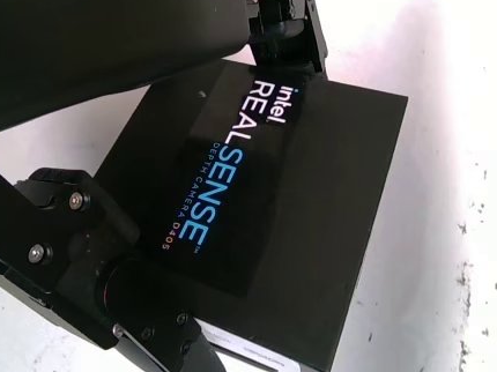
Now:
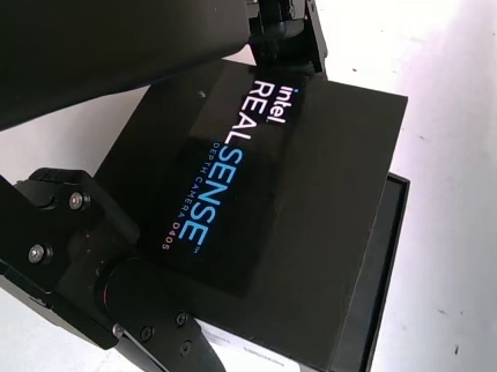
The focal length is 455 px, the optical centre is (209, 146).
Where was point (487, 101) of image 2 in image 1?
[413, 113]
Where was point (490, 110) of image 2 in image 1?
[416, 122]
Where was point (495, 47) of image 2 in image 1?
[424, 65]
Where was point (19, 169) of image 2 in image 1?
out of view
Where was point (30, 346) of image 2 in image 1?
out of view
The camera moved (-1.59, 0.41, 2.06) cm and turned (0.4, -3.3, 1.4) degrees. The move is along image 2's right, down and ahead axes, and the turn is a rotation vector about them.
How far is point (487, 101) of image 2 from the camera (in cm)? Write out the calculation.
Match in image 1: (413, 113)
Lens distortion: small
Corrected for the turn = (413, 113) rotated by (-0.4, 3.3, -1.4) degrees = (444, 110)
Disparity in x = 444 - 487 = -43 px
Pixels from centre = 444 - 209 = 235 px
Depth = (focal length * move right - pixels from centre * move ahead) / disparity = (455 * (-1.59) - 235 * 2.06) / (-43) = (-723.45 - 484.1) / (-43) = -1207.55 / (-43) = 28.1 cm
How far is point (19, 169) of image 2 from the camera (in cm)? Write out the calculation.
Match in image 1: out of view, so can't triangulate
Estimated depth ≈ 23.7 cm
